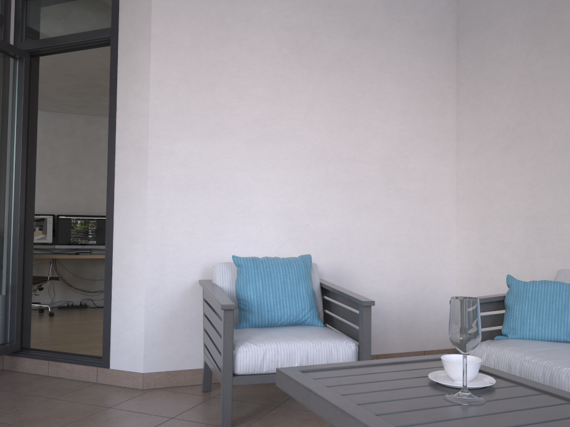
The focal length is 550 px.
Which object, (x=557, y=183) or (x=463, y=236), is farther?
(x=463, y=236)

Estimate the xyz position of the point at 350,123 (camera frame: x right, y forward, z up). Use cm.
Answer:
(46, 385, 63)

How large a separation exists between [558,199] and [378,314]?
1.40 m

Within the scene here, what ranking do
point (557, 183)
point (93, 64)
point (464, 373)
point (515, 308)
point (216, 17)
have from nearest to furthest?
1. point (464, 373)
2. point (515, 308)
3. point (557, 183)
4. point (216, 17)
5. point (93, 64)

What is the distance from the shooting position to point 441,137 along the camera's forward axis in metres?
4.13

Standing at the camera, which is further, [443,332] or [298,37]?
[443,332]

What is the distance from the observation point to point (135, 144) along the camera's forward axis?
3.37 metres

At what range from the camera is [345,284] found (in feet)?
12.4

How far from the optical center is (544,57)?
11.2 ft

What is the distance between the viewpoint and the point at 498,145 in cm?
377

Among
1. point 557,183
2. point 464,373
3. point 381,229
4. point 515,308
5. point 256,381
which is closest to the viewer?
point 464,373

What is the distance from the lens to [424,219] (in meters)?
4.05

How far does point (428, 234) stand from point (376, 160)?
27.1 inches

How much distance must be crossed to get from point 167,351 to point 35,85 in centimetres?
211

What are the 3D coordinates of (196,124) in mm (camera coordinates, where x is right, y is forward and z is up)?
(-550, 3447, 558)

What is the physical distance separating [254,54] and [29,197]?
185cm

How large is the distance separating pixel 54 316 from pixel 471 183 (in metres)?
5.24

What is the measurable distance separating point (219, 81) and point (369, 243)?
1.51 meters

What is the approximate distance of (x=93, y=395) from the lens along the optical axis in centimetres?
316

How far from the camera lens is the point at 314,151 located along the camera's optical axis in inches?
147

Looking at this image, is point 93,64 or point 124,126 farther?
point 93,64

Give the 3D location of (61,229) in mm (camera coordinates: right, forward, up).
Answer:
(-3033, 7517, -219)

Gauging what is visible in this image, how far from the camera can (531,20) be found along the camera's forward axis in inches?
139
